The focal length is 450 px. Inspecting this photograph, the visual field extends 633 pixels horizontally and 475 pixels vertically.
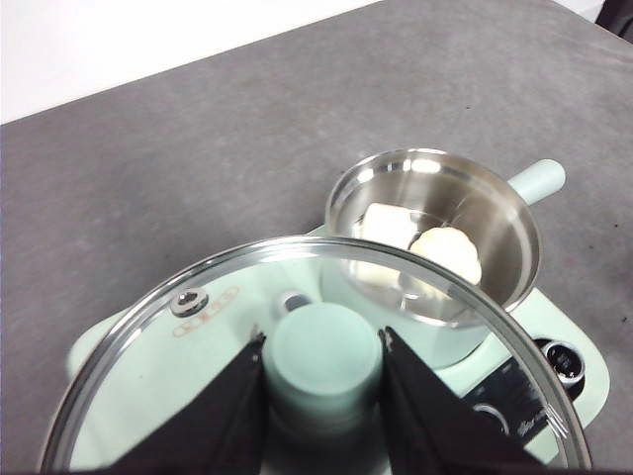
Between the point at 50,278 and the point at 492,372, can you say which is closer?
the point at 492,372

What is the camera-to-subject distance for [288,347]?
0.100m

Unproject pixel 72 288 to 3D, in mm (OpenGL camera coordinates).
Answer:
(-240, -48, -432)

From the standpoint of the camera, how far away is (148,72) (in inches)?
24.55

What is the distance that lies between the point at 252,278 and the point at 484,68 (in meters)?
0.650

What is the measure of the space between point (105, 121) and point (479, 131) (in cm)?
48.5

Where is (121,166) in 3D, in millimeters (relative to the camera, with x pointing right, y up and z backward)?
(-236, 83, -525)

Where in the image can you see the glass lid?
(198, 318)

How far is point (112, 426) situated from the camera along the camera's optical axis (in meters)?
0.141

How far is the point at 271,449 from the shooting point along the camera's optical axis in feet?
0.347

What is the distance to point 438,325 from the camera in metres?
0.191

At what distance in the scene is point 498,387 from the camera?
346 millimetres

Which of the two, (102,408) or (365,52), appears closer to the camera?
(102,408)

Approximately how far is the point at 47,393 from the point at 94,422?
0.292 metres

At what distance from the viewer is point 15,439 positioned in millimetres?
352

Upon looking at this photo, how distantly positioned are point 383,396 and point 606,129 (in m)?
0.668

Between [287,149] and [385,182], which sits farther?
[287,149]

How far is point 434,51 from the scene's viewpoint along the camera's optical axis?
0.708 meters
